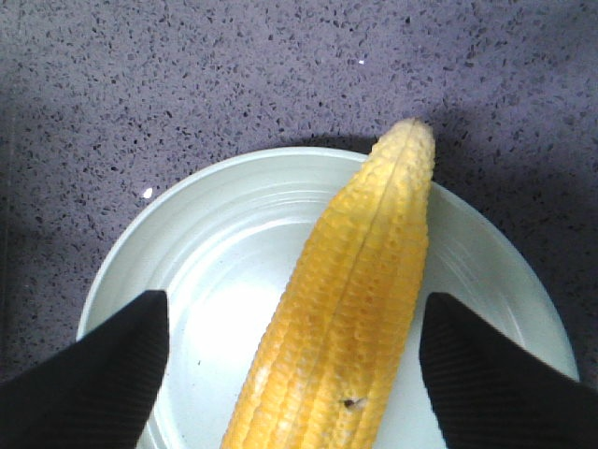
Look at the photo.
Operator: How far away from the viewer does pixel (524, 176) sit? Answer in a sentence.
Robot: The z-distance from the camera to pixel (524, 176) is 7.3 in.
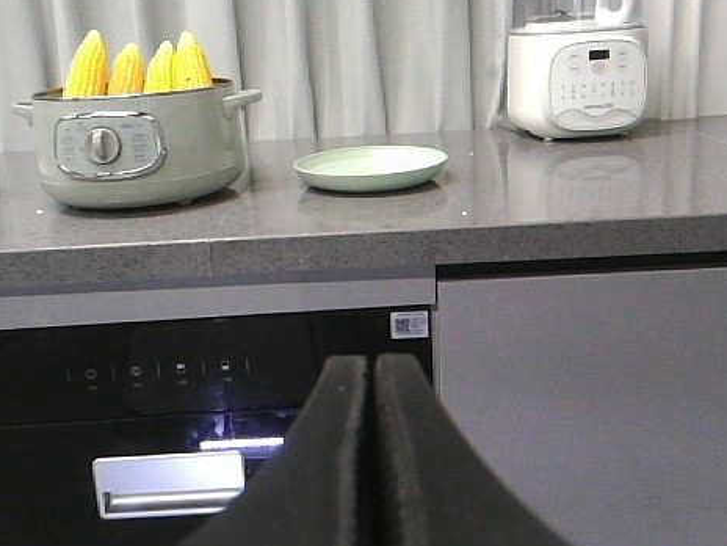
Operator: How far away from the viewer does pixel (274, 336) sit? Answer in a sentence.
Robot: The z-distance from the camera to pixel (274, 336) is 32.5 in.
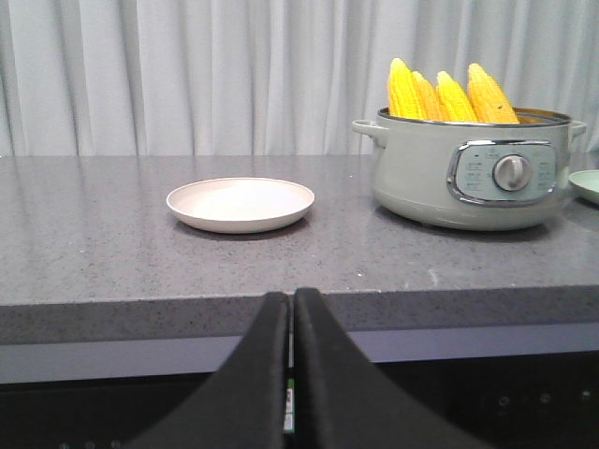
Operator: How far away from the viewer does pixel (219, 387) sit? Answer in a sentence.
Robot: The z-distance from the camera to pixel (219, 387) is 3.0 in.
